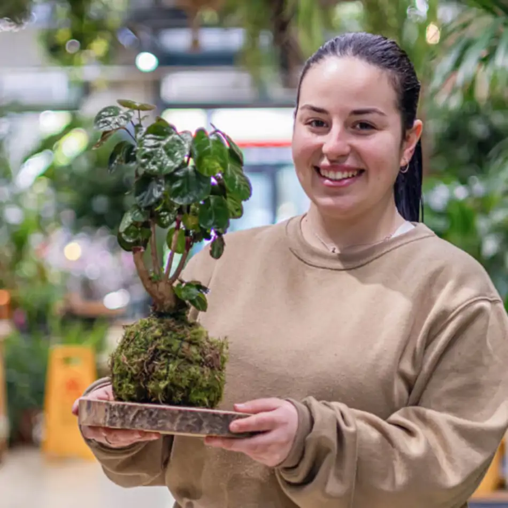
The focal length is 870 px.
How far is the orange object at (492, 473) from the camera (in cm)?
435.2
